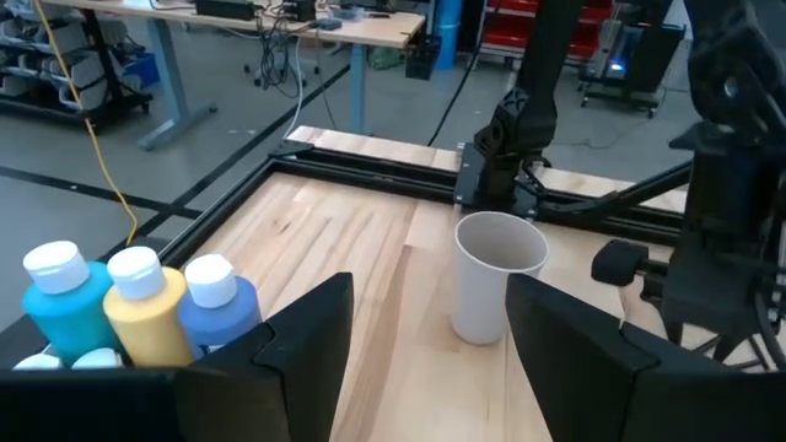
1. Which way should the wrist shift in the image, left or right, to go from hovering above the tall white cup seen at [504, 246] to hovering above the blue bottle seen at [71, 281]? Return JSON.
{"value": "left"}
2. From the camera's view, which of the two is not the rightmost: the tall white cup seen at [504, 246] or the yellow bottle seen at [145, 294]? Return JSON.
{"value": "the yellow bottle"}
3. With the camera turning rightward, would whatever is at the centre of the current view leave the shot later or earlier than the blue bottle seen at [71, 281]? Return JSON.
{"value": "later"}
